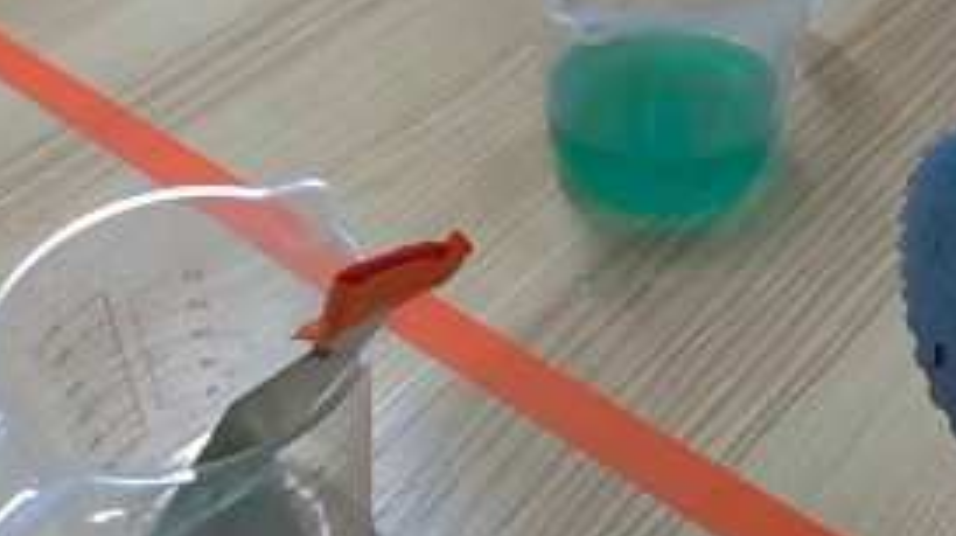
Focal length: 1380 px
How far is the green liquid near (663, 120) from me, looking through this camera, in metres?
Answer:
roughly 0.425 metres
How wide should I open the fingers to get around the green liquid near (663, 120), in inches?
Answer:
roughly 2.7 inches
